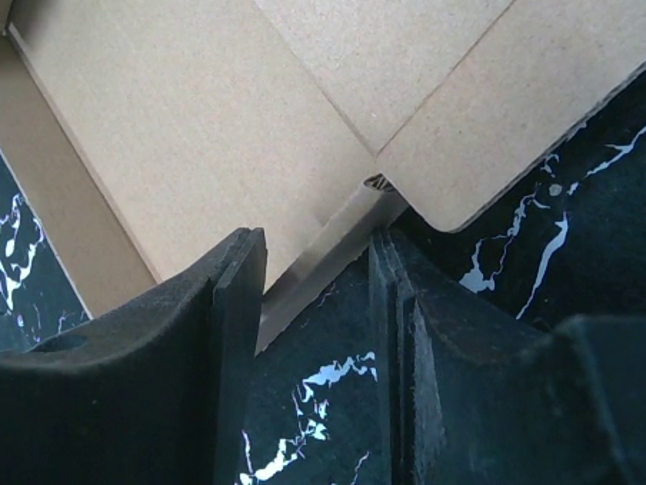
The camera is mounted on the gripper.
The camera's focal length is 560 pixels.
> Where should a robot be, left or right of the brown cardboard blank near (102, 262), to push it away from the side edge of the picture it's nearest?
Left.
> If the robot's leftward approach in the camera view was meant to end in line with the brown cardboard blank near (102, 262), which error did it make, overshot or stopped short?
Stopped short.
